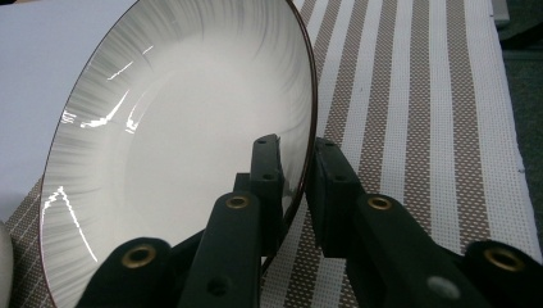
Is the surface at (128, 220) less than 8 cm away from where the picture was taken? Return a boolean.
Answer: False
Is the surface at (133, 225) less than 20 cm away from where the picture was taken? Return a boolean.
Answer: True
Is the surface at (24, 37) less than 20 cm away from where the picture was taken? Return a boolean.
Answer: False
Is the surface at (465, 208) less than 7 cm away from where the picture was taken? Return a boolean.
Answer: False
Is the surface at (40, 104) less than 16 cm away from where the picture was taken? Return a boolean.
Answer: False
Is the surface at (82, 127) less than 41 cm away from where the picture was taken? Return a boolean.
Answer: True
